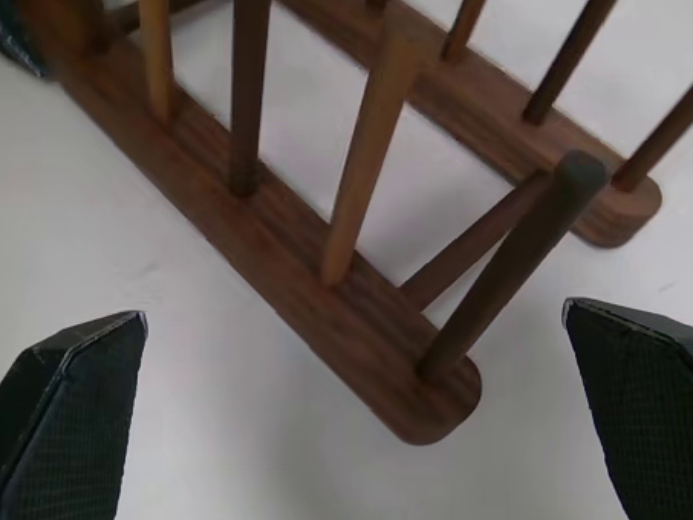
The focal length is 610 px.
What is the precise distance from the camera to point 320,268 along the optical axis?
0.587 feet

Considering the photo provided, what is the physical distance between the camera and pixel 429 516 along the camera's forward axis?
0.160 metres

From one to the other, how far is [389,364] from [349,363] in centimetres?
1.1

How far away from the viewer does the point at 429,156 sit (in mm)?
234

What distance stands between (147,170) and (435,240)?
10.1cm

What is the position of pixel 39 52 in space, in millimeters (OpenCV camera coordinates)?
(-116, -78, 221)

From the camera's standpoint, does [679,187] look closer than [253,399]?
No

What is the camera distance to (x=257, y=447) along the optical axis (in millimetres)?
163

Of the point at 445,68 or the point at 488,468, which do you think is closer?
the point at 488,468

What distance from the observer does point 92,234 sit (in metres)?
0.193

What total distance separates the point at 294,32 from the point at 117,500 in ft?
0.727

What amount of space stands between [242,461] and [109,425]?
87mm

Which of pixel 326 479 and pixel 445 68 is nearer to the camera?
pixel 326 479

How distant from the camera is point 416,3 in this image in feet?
0.921

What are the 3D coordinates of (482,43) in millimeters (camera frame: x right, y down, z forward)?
(59, -95, 273)

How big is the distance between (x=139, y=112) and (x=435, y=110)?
4.38 inches

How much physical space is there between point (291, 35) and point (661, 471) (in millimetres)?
227

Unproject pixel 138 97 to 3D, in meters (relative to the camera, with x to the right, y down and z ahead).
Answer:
(-0.073, -0.057, 0.209)

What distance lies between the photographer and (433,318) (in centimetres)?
19.3

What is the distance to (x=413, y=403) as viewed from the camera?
0.164 metres

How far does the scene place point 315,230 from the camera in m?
0.190
